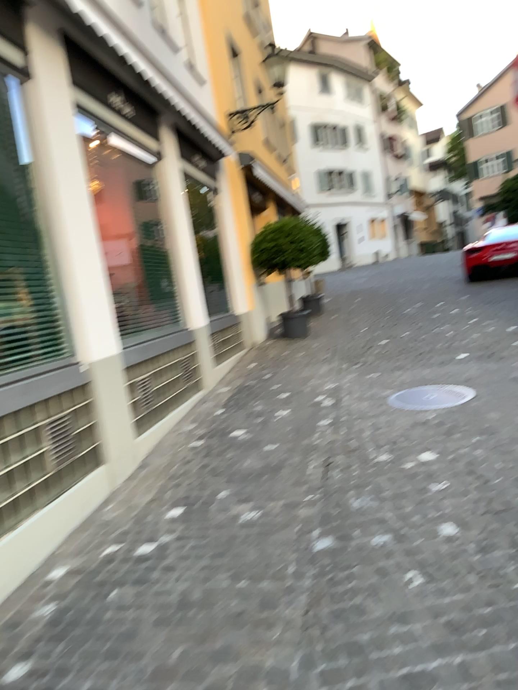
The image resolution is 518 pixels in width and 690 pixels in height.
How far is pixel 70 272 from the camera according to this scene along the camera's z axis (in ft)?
13.0

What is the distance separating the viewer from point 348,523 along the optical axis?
3064 mm

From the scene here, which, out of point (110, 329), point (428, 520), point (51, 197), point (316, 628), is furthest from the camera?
point (110, 329)

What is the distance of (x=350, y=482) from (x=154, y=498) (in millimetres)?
1298

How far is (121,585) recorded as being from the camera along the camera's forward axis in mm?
2756

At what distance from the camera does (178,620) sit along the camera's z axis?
7.94 feet

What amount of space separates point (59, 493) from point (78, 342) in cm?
105

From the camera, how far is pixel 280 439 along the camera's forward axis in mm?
4617

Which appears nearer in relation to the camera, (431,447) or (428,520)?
(428,520)

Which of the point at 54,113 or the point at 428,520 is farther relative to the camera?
the point at 54,113

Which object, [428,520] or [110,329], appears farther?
[110,329]

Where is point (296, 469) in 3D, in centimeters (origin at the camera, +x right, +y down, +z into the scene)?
(27, 91, 395)

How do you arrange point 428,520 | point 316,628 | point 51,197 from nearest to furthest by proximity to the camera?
point 316,628 < point 428,520 < point 51,197

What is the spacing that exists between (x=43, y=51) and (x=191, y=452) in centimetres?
315

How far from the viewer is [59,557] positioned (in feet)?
10.2

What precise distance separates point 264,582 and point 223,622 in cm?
31

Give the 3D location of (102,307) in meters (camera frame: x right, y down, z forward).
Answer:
(-1.15, -0.22, 4.22)

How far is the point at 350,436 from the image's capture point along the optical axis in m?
4.43

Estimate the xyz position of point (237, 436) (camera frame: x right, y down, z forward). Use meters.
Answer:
(-0.17, 0.84, 4.82)

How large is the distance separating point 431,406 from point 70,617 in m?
3.31

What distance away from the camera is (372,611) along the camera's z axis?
229cm

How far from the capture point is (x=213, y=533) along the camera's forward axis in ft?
10.4

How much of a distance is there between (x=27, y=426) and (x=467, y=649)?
2.47 m
